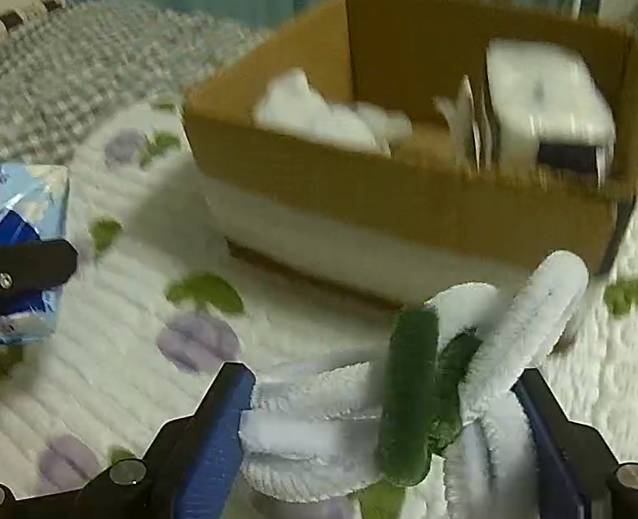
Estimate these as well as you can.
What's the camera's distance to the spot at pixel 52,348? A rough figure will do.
11 in
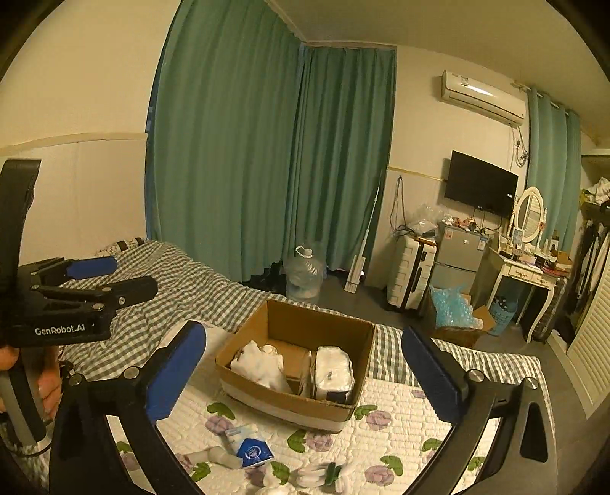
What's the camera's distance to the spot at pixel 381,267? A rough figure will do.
86 in
